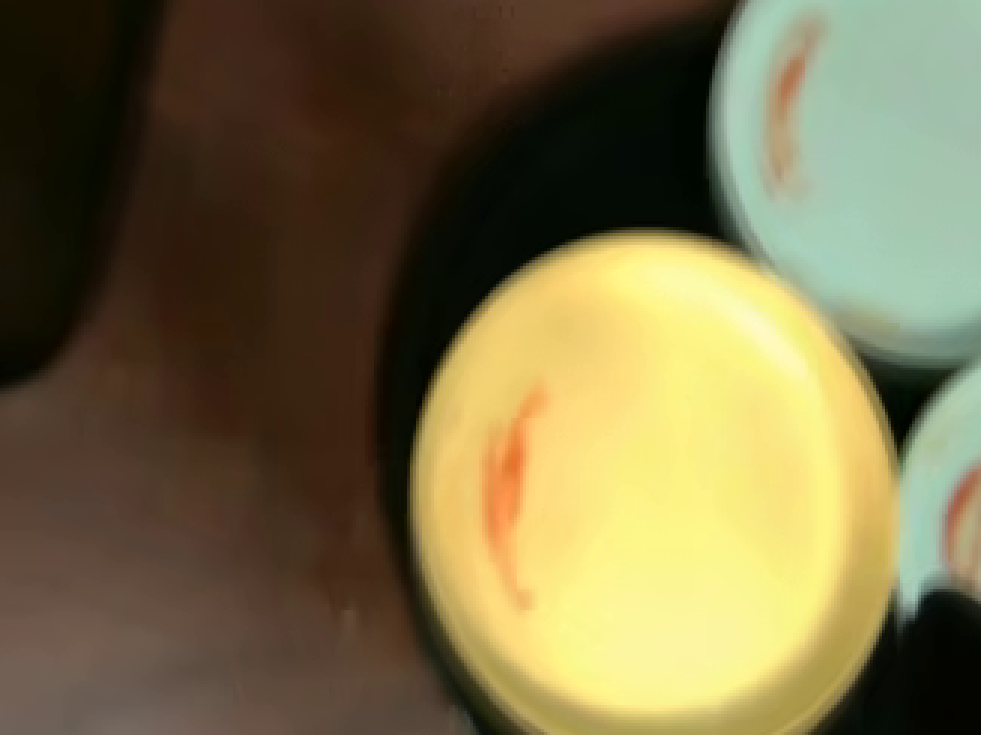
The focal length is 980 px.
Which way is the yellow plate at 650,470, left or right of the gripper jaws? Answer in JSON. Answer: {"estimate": "right"}
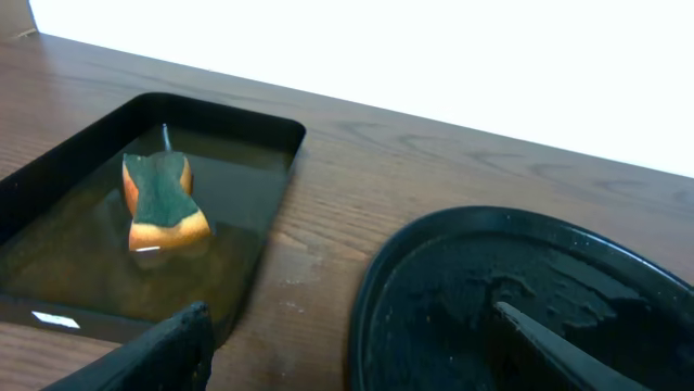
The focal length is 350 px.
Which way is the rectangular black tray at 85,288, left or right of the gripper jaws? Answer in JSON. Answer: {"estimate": "left"}
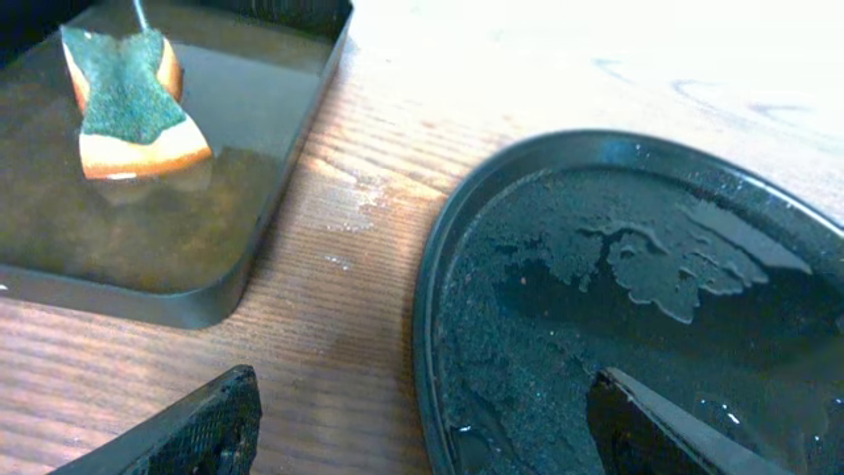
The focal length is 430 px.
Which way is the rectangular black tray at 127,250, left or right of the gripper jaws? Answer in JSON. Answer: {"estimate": "left"}
